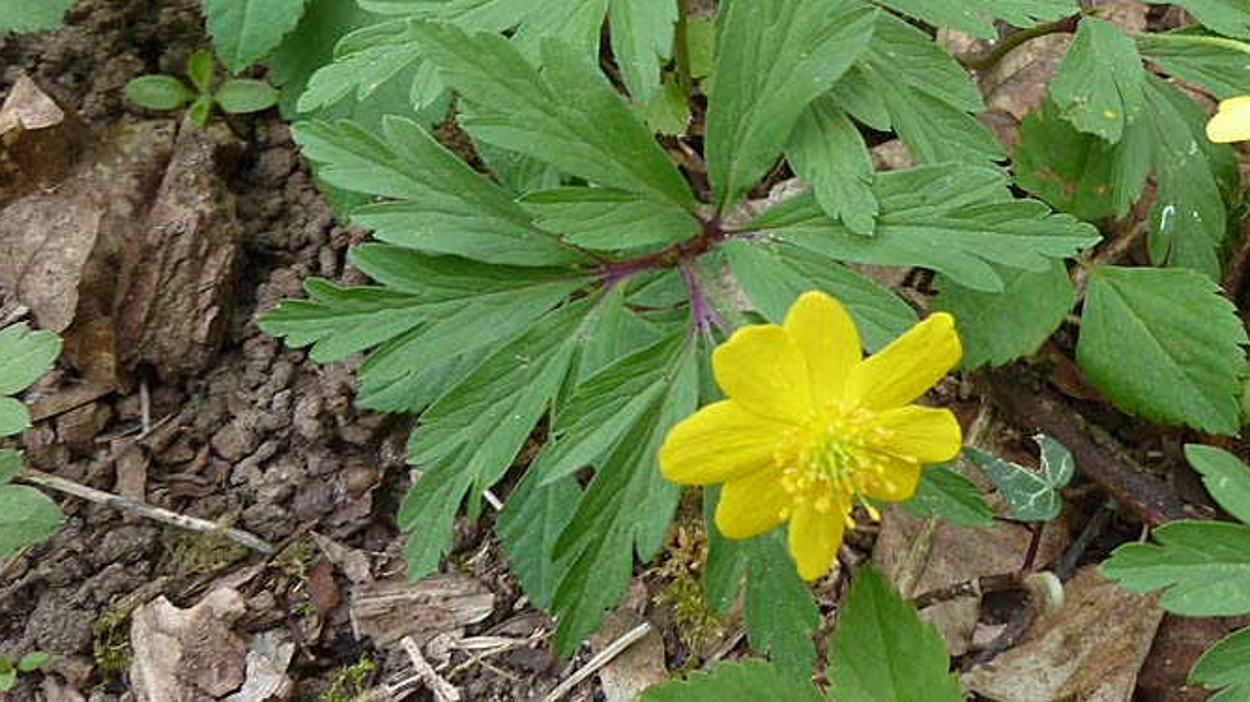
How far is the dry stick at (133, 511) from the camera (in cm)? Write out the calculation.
Edges: (20, 474), (272, 547)
Actual size ~ 2.5 cm
Apparent size = sqrt((272 - 20)**2 + (547 - 474)**2) = 262 px
Focal length ~ 2060 px
Distance = focal length * actual size / apparent size = 2060 * 2.5 / 262 = 19.7 cm
